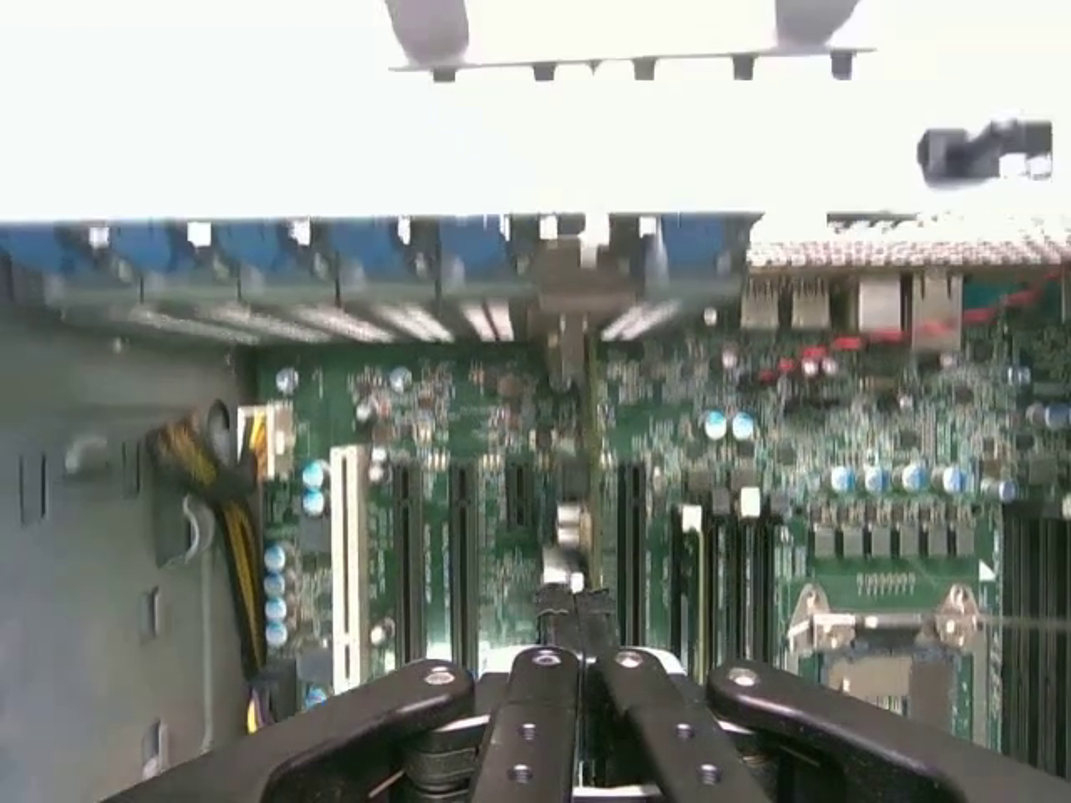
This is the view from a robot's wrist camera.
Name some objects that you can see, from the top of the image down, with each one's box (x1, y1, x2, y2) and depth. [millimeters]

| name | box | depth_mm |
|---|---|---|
| black plastic part | [917, 120, 1053, 184] | 93 |
| red cable | [758, 271, 1061, 381] | 234 |
| green circuit board | [258, 316, 1069, 748] | 226 |
| black yellow cable bundle | [147, 402, 266, 681] | 174 |
| black plastic part | [505, 460, 537, 530] | 239 |
| black plastic part | [448, 462, 479, 671] | 239 |
| black plastic part | [392, 463, 427, 664] | 240 |
| black plastic part | [617, 463, 648, 644] | 237 |
| black plastic part | [669, 507, 688, 656] | 241 |
| black plastic part | [746, 520, 778, 662] | 238 |
| black plastic part | [469, 647, 581, 803] | 81 |
| black plastic part | [594, 649, 768, 803] | 81 |
| black plastic part | [251, 657, 300, 723] | 228 |
| black plastic part | [109, 661, 474, 803] | 82 |
| black plastic part | [708, 662, 1071, 803] | 84 |

